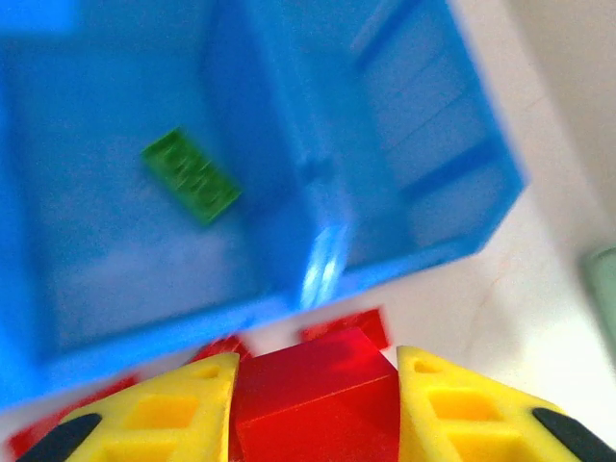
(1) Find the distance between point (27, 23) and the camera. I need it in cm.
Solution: 23.9 cm.
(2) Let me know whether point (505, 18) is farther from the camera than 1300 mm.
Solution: No.
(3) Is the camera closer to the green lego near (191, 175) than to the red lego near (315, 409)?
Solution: No.
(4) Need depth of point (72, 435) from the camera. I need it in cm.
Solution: Depth: 5.8 cm.
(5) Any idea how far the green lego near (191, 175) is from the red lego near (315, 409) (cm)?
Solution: 21.3 cm or so.
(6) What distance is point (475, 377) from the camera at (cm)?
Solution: 7.5 cm from the camera.
